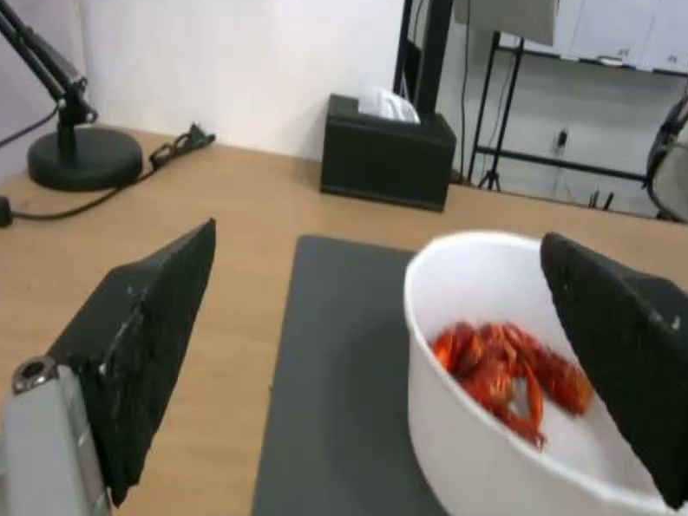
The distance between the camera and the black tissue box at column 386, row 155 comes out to 652 millimetres.
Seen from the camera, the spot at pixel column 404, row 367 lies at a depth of 416 millimetres.
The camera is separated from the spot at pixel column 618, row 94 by 2889 millimetres.
